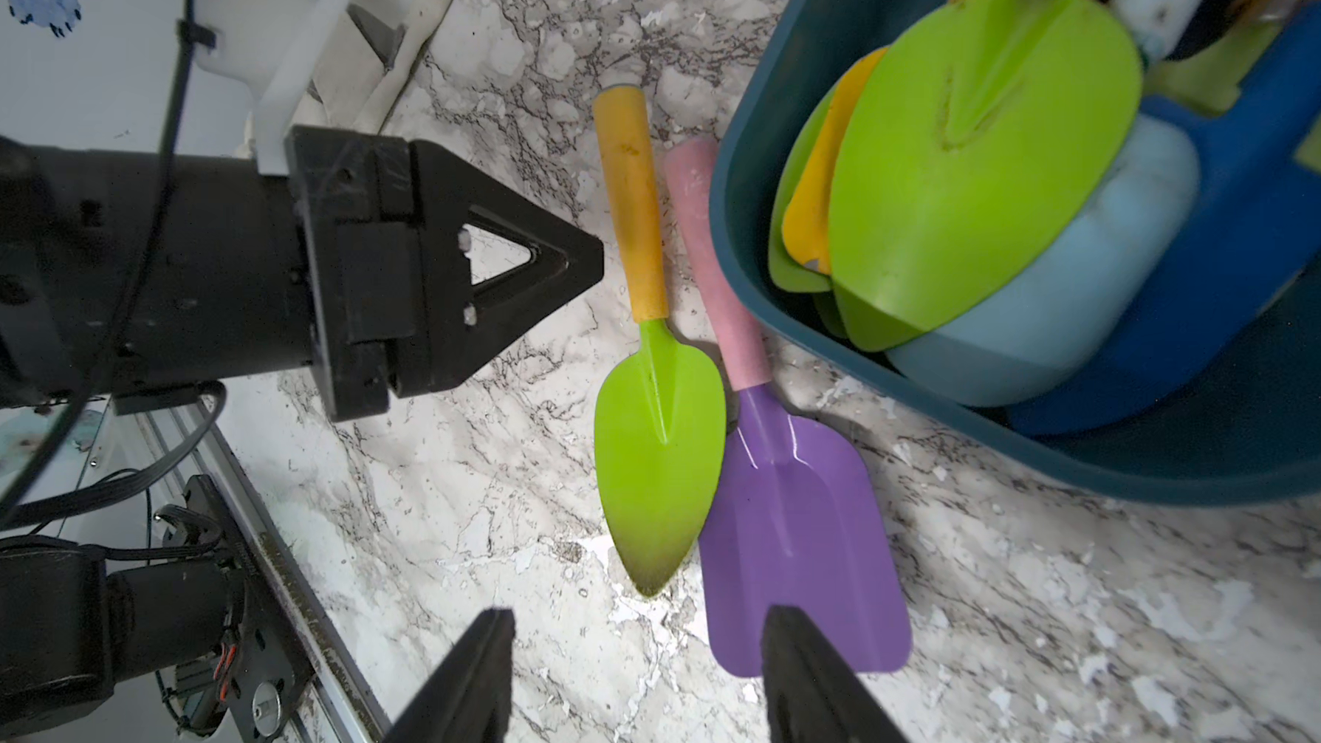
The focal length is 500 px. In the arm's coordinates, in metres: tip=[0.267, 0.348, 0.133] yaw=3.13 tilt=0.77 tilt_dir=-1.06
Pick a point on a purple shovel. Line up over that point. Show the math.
Purple shovel: pixel (794, 527)
Where the gripper would land: (758, 547)
Error right in the image ≈ 0.015 m
Error up in the image ≈ 0.007 m
Image right, in the arm's axes = (cos(yaw), sin(yaw)) = (cos(3.13), sin(3.13)) = (-1.000, 0.012)
Image up, in the arm's axes = (-sin(yaw), cos(yaw)) = (-0.012, -1.000)
Move = error right × image right + error up × image up = 0.015 × (-1.000, 0.012) + 0.007 × (-0.012, -1.000) = (-0.015, -0.007) m
Target = tip + move = (0.267, 0.348) + (-0.015, -0.007) = (0.252, 0.341) m
Length of the move = √((-0.015)² + (-0.007)²) = 0.017 m
Lined up before moving (within 0.02 m)? 0.017 < 0.02, so yes
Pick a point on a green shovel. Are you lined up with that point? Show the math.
Green shovel: pixel (657, 448)
Where the gripper would land: (758, 547)
Error right in the image ≈ -0.044 m
Error up in the image ≈ 0.036 m
Image right, in the arm's axes = (cos(yaw), sin(yaw)) = (cos(3.13), sin(3.13)) = (-1.000, 0.012)
Image up, in the arm's axes = (-sin(yaw), cos(yaw)) = (-0.012, -1.000)
Move = error right × image right + error up × image up = -0.044 × (-1.000, 0.012) + 0.036 × (-0.012, -1.000) = (0.044, -0.037) m
Target = tip + move = (0.267, 0.348) + (0.044, -0.037) = (0.311, 0.311) m
Length of the move = √(0.044² + (-0.037)²) = 0.057 m
Lined up (within 0.02 m)? 0.057 ≥ 0.02, so no
